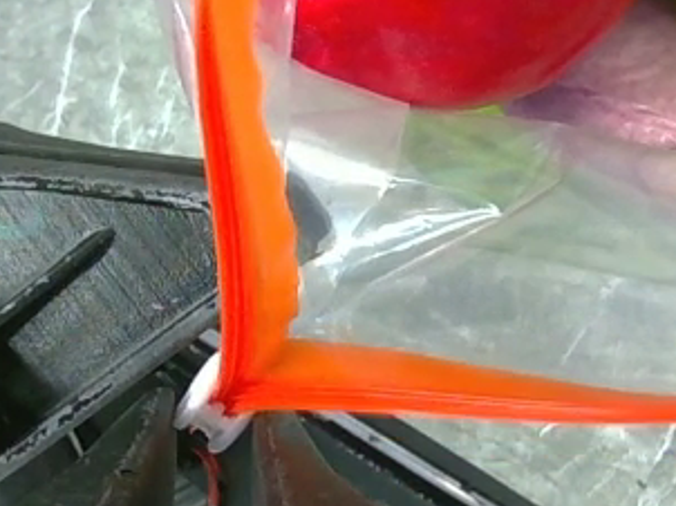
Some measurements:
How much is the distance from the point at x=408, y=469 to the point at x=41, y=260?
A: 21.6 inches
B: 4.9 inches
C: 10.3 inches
C

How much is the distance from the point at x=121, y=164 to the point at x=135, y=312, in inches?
1.0 inches

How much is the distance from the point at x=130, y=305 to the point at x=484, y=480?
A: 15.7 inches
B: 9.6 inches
B

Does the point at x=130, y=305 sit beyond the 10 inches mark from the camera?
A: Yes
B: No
B

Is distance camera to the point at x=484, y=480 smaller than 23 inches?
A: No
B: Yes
B

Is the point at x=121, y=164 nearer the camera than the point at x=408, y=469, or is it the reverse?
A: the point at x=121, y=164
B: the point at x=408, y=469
A

